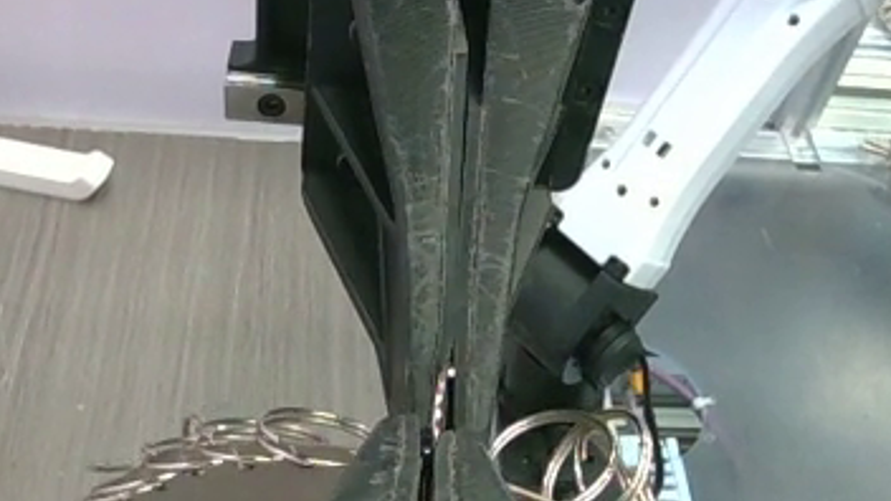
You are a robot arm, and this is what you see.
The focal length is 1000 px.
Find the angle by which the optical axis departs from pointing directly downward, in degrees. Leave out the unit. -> 44
